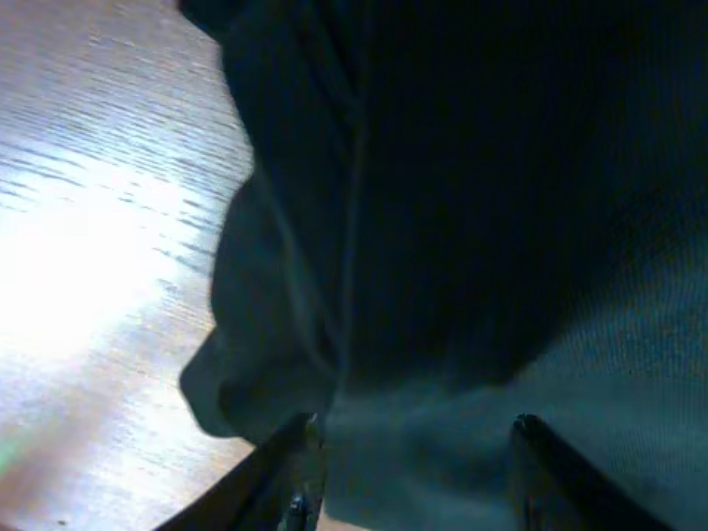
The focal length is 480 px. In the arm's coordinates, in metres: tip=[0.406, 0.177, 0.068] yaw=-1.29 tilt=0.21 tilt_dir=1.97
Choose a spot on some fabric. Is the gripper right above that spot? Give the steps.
Fabric: pixel (558, 230)
Where the gripper would land: (450, 311)
Gap right in the picture: about 0.026 m
Gap up in the picture: about 0.026 m
Picture right, in the arm's axes = (cos(yaw), sin(yaw)) = (cos(-1.29), sin(-1.29)) = (0.277, -0.961)
Picture up, in the arm's axes = (-sin(yaw), cos(yaw)) = (0.961, 0.277)
Move = gap right * picture right + gap up * picture up = 0.026 * (0.277, -0.961) + 0.026 * (0.961, 0.277) = (0.032, -0.018) m
Target = tip + move = (0.406, 0.177) + (0.032, -0.018) = (0.438, 0.159) m
Distance to move = sqrt(0.032^2 + (-0.018)^2) = 0.037 m
Lined up (within 0.02 m)? 0.037 >= 0.02, so no
